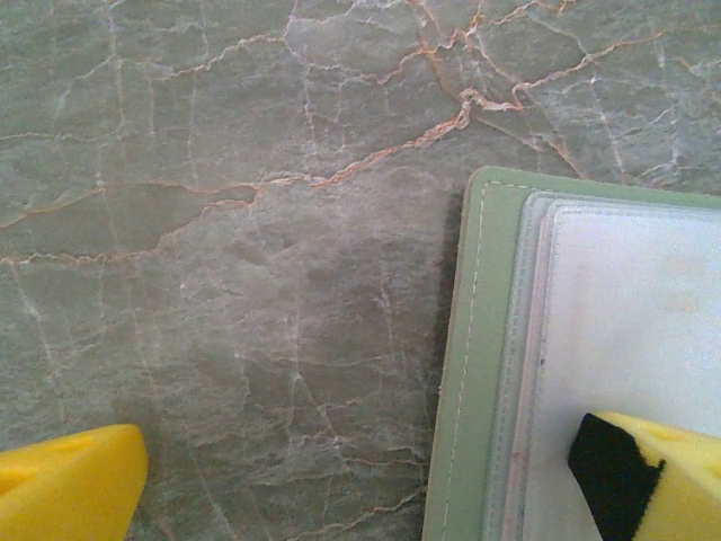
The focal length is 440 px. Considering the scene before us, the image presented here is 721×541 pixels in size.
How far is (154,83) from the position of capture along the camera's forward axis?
10.5 cm

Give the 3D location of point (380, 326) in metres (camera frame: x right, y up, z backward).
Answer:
(0.006, -0.013, -0.102)

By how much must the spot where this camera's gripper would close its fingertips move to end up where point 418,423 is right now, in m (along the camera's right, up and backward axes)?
(0.013, 0.000, -0.008)

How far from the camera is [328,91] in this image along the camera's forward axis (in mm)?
104

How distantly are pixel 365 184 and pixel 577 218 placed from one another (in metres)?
0.047

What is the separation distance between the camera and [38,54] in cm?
10.6

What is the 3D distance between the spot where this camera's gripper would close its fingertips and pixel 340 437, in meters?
0.010

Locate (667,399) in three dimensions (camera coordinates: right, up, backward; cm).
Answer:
(6.8, -2.8, -9.6)

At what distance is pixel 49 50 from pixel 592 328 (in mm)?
141

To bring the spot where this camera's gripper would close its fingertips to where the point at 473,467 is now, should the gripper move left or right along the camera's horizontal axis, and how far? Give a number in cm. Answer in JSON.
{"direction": "right", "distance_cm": 2.5}

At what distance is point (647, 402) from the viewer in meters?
0.096

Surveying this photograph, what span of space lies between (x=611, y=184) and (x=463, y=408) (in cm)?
6.2

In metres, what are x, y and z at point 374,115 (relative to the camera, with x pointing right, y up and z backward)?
(0.005, 0.037, -0.104)

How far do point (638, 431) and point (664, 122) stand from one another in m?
0.071

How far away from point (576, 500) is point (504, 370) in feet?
0.109

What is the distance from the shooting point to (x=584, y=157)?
0.102 metres

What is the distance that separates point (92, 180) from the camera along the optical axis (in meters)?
0.104

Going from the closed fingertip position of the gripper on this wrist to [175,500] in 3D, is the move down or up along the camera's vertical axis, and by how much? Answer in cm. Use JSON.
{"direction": "down", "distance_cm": 1.9}

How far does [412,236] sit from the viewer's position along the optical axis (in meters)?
0.103

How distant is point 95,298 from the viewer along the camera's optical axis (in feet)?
0.340

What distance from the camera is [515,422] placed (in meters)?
0.097

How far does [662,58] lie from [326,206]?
0.086 metres
